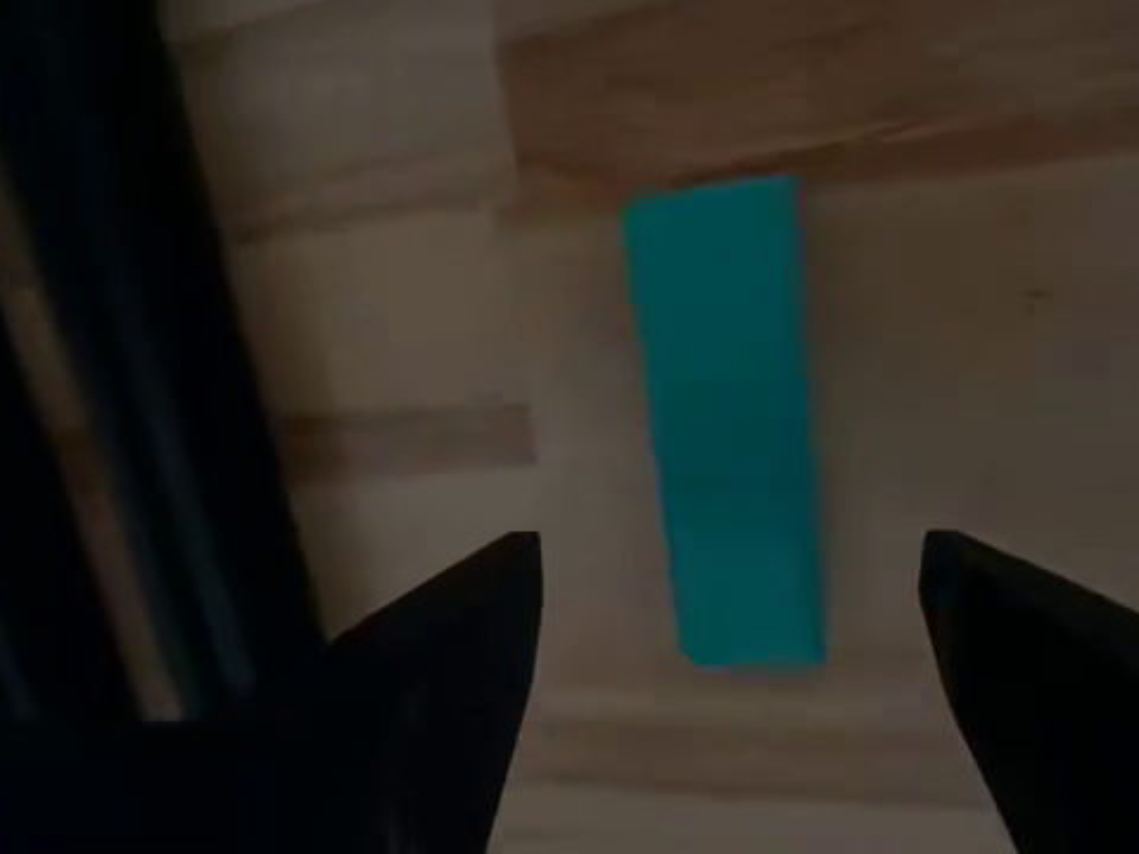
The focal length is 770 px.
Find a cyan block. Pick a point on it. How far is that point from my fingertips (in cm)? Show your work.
Where the fingertips would meet: pixel (731, 567), depth ~ 11.0 cm
Cyan block: pixel (722, 428), depth ~ 12.8 cm
Ahead = object depth - fingertip depth = 12.8 - 11.0 = 1.8 cm
Right of the fingertips ~ 0.0 cm
Down from the fingertips ~ -2.0 cm
Total distance = sqrt(ahead**2 + right**2 + down**2) = sqrt(1.8**2 + 0.0**2 + (-2.0)**2) = 2.7 cm
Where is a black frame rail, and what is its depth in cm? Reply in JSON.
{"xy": [110, 357], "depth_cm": 14.3}
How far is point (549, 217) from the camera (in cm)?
13.4
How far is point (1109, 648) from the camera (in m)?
0.069
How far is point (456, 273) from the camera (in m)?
0.140
